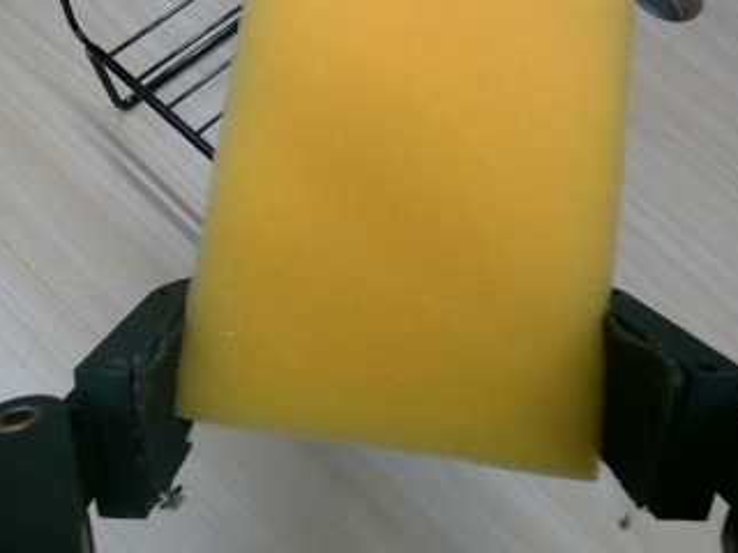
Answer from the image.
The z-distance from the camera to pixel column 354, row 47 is 8.2 cm.
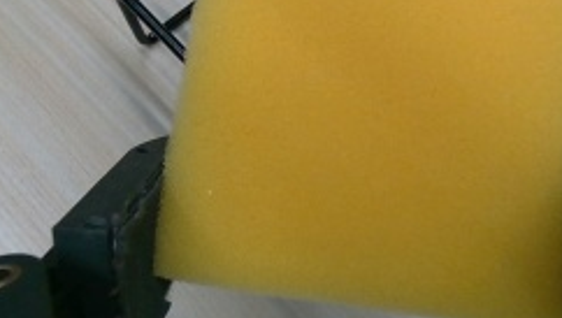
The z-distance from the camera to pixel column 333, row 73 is 7.9 cm.
